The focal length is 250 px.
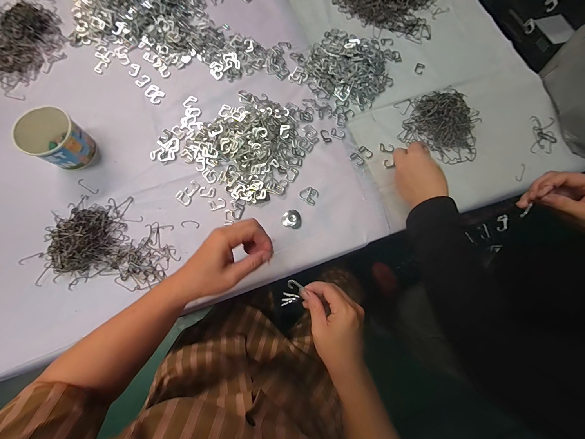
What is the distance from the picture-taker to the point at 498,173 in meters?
0.501

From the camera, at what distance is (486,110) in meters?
0.536

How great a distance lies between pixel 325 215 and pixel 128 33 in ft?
1.992

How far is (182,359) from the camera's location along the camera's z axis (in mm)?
443

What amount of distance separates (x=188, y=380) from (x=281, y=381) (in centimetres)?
15.1

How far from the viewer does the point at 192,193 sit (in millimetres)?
478

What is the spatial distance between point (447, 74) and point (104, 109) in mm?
757

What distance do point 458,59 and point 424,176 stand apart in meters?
0.420

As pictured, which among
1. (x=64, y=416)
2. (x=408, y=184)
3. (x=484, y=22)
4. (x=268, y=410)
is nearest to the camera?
(x=64, y=416)

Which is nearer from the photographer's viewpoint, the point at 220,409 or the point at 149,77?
the point at 220,409

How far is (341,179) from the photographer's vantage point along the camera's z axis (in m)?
0.494

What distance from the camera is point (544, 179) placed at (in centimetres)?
35.6

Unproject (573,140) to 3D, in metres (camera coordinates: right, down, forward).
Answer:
(0.571, -0.161, 0.506)

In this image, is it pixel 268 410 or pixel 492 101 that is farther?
pixel 492 101

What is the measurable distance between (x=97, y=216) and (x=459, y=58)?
2.723ft

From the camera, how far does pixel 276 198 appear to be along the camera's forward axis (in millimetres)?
482

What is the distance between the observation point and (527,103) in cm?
54.1

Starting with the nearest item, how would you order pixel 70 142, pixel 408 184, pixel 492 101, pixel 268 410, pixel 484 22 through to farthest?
pixel 268 410
pixel 408 184
pixel 70 142
pixel 492 101
pixel 484 22

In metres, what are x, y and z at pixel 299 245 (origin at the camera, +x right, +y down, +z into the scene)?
(0.012, 0.049, 0.461)

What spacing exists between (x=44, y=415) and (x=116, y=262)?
251 mm

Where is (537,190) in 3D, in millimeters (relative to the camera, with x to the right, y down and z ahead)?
(351, -42, 357)

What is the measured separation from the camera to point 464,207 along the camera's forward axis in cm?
49.7

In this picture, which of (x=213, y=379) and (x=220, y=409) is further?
(x=213, y=379)
